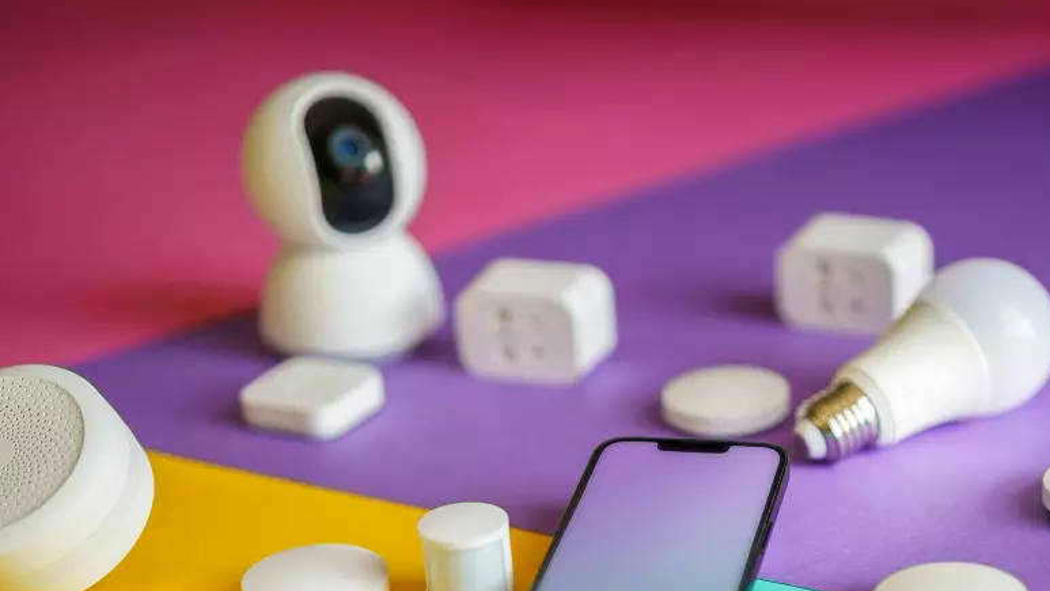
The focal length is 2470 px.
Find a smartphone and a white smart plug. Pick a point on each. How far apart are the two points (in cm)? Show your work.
Smartphone: at (645, 579), depth: about 79.9 cm
White smart plug: at (851, 272), depth: about 100.4 cm
Difference across the image: about 14.4 cm
Depth difference = 100.4 - 79.9 = 20.5 cm
Distance = sqrt(difference across the image^2 + depth difference^2) = sqrt(14.4^2 + 20.5^2) = 25.1 cm
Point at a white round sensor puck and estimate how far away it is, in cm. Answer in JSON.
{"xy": [315, 587], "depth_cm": 82.5}
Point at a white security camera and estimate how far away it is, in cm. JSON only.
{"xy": [342, 220], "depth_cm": 101.6}
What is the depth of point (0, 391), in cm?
84.7
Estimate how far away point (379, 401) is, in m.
0.984
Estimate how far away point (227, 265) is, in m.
1.178
